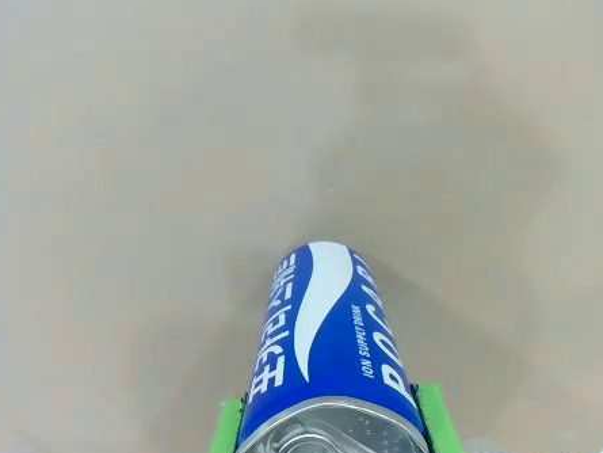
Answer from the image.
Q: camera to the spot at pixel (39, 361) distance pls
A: 0.277m
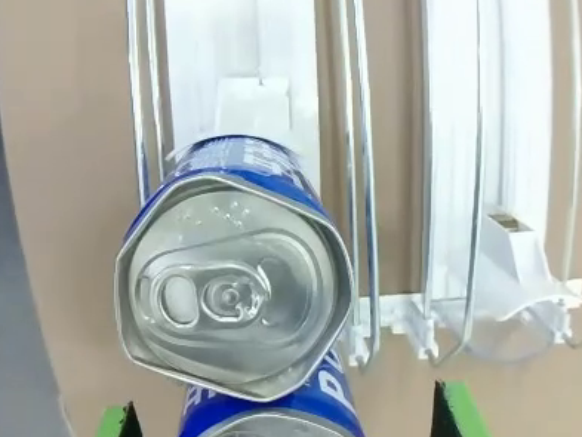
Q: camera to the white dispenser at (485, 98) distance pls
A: 0.236m
